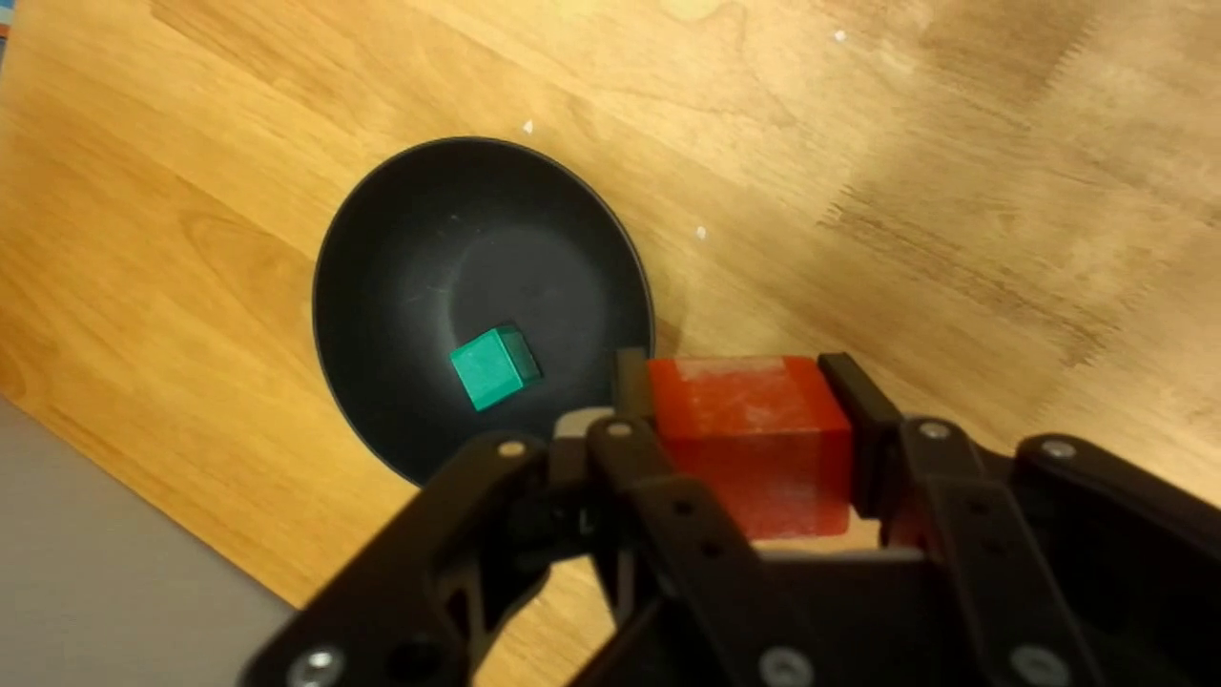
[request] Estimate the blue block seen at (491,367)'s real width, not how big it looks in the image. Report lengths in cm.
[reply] Somewhere near 4.0 cm.
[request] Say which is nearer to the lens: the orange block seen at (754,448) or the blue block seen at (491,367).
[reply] That's the orange block.
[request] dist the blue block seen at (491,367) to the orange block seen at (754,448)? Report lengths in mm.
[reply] About 243 mm.
